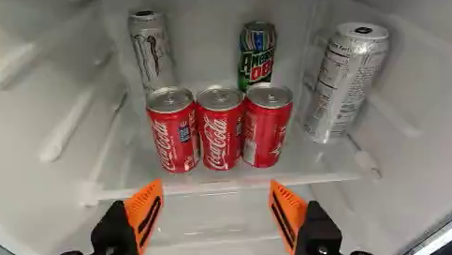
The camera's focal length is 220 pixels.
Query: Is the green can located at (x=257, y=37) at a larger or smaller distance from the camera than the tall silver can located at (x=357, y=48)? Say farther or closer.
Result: farther
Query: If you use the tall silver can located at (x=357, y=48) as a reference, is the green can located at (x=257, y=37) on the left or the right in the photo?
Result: left
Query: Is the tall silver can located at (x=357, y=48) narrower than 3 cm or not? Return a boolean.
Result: false
